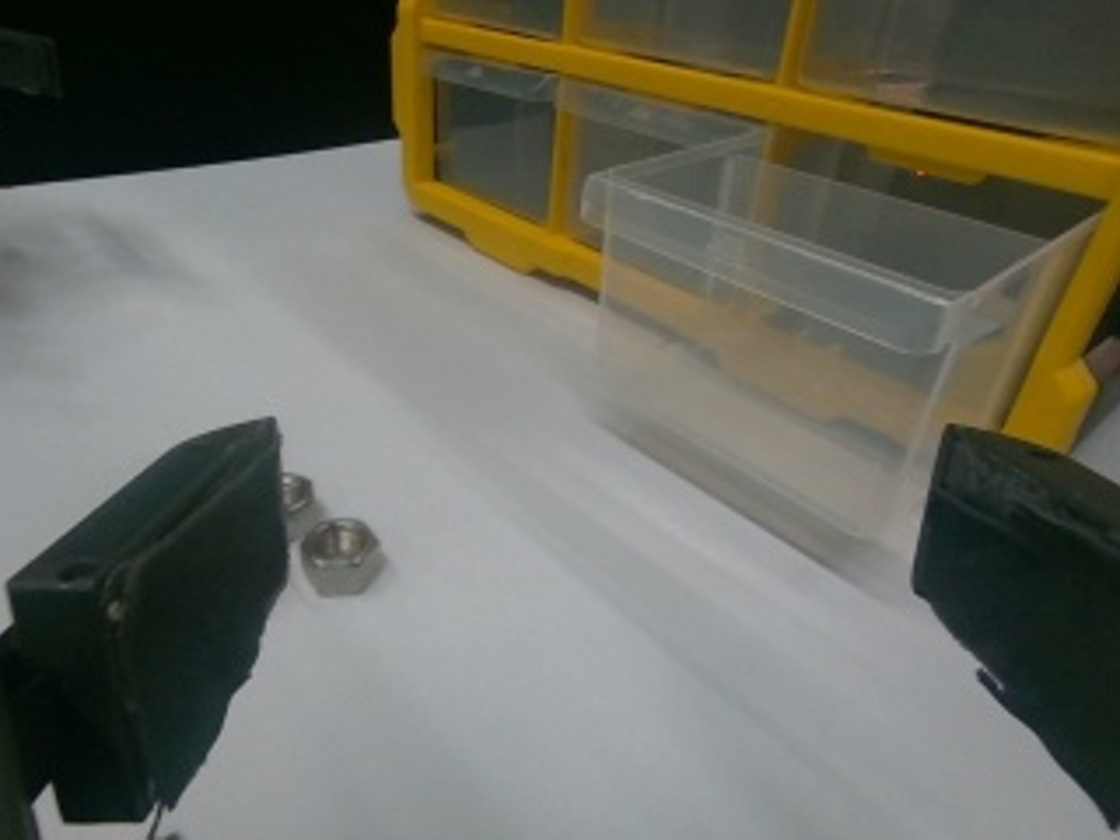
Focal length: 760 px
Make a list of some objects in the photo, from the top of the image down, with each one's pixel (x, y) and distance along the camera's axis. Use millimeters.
silver hex nut: [302, 512], 249 mm
silver hex nut: [341, 558], 223 mm

